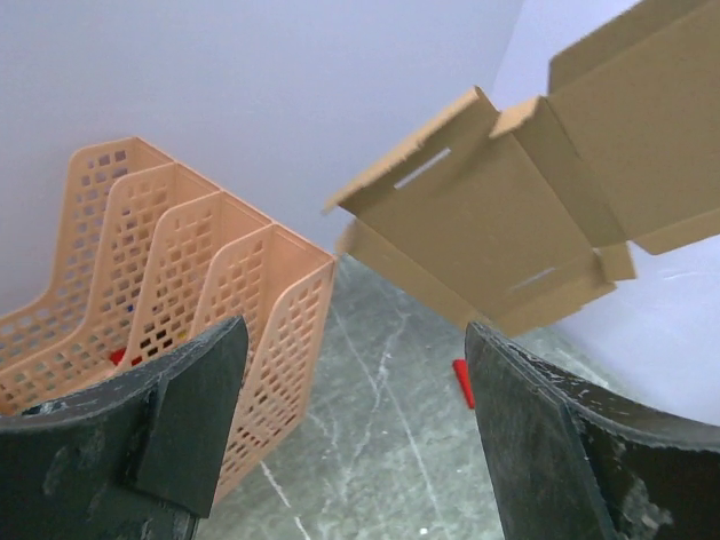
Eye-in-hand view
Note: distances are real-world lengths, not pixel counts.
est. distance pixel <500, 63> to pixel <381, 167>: 27.7 in.
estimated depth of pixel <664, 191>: 13.7 in.
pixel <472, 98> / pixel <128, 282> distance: 18.4 in.
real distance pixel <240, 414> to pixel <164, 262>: 7.1 in.
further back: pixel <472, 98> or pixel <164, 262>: Pixel <164, 262>.
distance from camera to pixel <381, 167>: 12.0 in.
